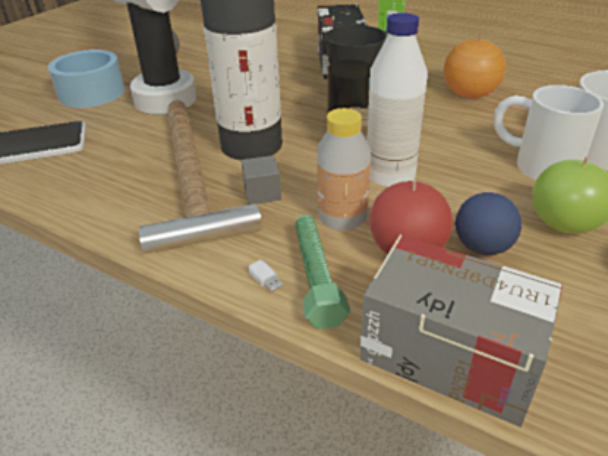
Which of the two, the point at (353, 12) or the point at (252, 84), is further from the camera?
A) the point at (353, 12)
B) the point at (252, 84)
A
Is it the box located at (460, 327) or the mug located at (553, 126) that's farther from the camera?
A) the mug
B) the box
A
I need to know which of the phone located at (16, 145) and the point at (216, 0) is farther from the camera.
A) the point at (216, 0)
B) the phone located at (16, 145)
B
Depth to the point at (399, 104), please.
A) 92.1 cm
B) 166.5 cm
C) 50.9 cm
C
If I'm looking through this camera, how far away is the point at (267, 43)?
A) 54.2 cm
B) 26.7 cm
A
